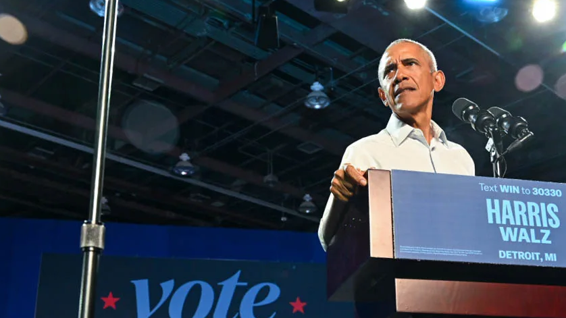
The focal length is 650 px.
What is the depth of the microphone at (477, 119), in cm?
196.5
